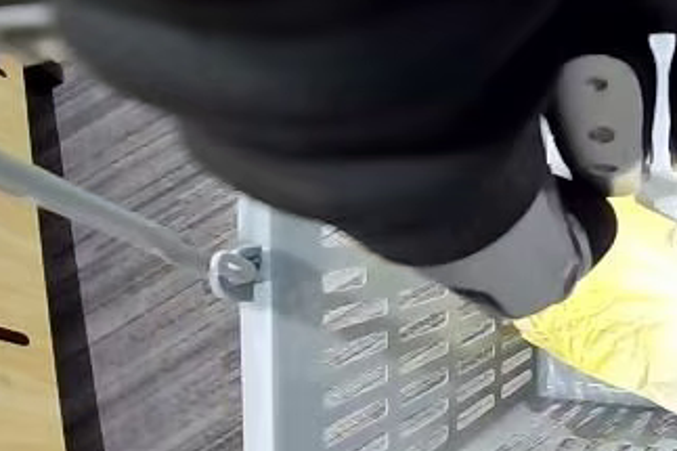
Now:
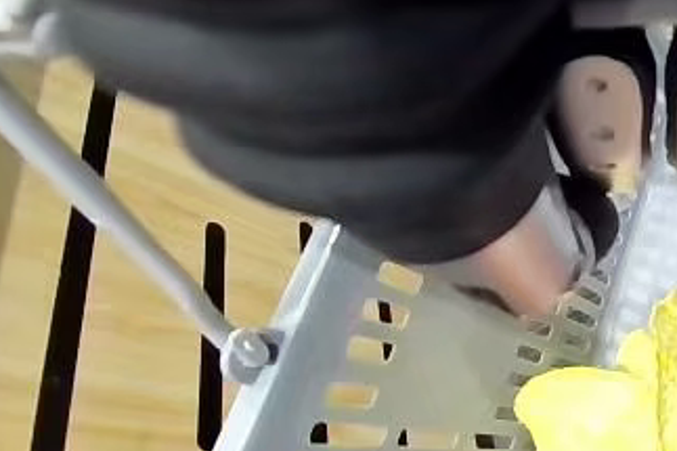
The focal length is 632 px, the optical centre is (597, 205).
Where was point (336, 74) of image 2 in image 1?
on the gripper
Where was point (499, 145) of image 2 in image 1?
on the gripper
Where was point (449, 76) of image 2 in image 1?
on the gripper
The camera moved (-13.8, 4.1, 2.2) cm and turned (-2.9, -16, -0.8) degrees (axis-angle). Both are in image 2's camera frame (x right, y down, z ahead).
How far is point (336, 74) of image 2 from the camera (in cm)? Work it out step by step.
Same point in image 1: it moves with the camera, so can't triangulate
Depth: about 5.7 cm
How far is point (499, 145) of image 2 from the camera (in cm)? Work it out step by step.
Same point in image 1: it moves with the camera, so can't triangulate
Depth: about 7.4 cm
